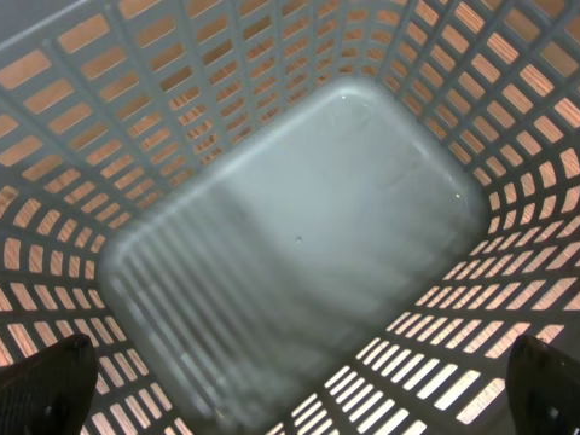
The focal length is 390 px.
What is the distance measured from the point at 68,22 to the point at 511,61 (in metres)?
0.29

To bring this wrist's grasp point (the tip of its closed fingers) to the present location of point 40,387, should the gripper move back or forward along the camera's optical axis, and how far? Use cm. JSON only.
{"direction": "back", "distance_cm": 2.2}

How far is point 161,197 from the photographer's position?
39.5cm

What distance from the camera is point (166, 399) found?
0.34 metres

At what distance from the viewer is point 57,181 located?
0.947ft

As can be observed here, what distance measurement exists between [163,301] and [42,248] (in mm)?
118

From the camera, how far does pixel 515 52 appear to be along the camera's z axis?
10.80 inches

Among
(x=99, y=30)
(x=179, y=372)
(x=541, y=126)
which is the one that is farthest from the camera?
(x=179, y=372)

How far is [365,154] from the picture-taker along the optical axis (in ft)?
1.40

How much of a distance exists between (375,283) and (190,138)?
223 millimetres

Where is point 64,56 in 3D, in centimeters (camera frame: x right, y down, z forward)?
(-12.7, -9.1, 22.1)

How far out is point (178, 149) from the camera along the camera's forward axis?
1.166ft

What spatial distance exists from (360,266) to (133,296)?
0.738ft

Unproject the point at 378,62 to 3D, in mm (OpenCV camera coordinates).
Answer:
(95, -166, 417)

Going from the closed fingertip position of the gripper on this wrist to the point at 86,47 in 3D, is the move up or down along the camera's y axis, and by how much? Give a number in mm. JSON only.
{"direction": "up", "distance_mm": 131}

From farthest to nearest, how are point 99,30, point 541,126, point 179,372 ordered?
1. point 179,372
2. point 541,126
3. point 99,30

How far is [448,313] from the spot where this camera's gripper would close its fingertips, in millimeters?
230

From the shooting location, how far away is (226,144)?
402mm

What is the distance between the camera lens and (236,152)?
417 millimetres

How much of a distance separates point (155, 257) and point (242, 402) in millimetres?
162

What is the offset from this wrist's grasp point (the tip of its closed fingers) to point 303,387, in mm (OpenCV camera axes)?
(12, 122, 263)

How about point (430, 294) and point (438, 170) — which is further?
point (438, 170)

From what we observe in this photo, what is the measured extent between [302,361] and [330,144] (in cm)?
22.6

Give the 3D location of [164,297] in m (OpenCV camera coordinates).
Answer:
(-0.122, 0.078, 0.383)

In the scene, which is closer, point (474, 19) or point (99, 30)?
point (99, 30)

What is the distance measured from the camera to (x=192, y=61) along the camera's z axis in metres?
0.28

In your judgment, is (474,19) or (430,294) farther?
(430,294)
